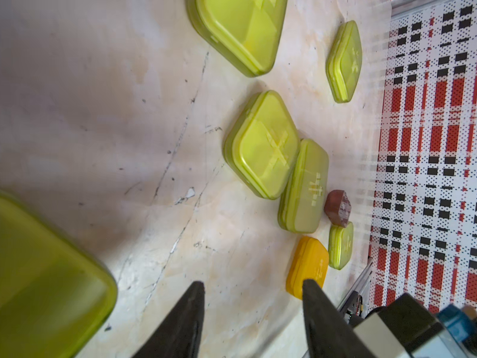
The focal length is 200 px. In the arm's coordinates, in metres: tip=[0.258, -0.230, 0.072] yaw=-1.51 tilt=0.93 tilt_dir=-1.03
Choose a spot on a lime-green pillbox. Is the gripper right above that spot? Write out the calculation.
Lime-green pillbox: pixel (25, 272)
Where the gripper would land: (181, 252)
Error right in the picture: about -0.069 m
Error up in the picture: about 0.023 m, after correcting for the viewing angle (in raw pixels, the point is below the landing spot)
Picture right, in the arm's axes = (cos(yaw), sin(yaw)) = (cos(-1.51), sin(-1.51)) = (0.061, -0.998)
Picture up, in the arm's axes = (-sin(yaw), cos(yaw)) = (0.998, 0.061)
Move = error right * picture right + error up * picture up = -0.069 * (0.061, -0.998) + 0.023 * (0.998, 0.061) = (0.019, 0.070) m
Target = tip + move = (0.258, -0.230) + (0.019, 0.070) = (0.277, -0.160) m
Distance to move = sqrt(0.019^2 + 0.070^2) = 0.073 m
Lined up (within 0.02 m)? 0.073 >= 0.02, so no
